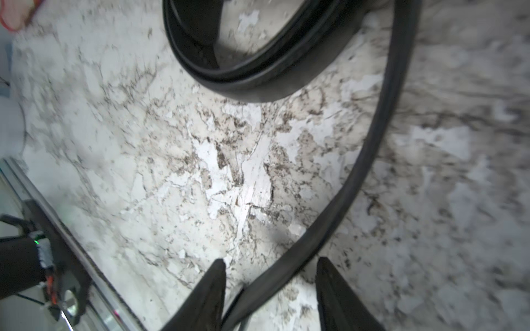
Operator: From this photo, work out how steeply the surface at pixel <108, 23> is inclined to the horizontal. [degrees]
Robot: 0
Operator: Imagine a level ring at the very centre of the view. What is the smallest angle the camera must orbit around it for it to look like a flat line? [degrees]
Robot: 64
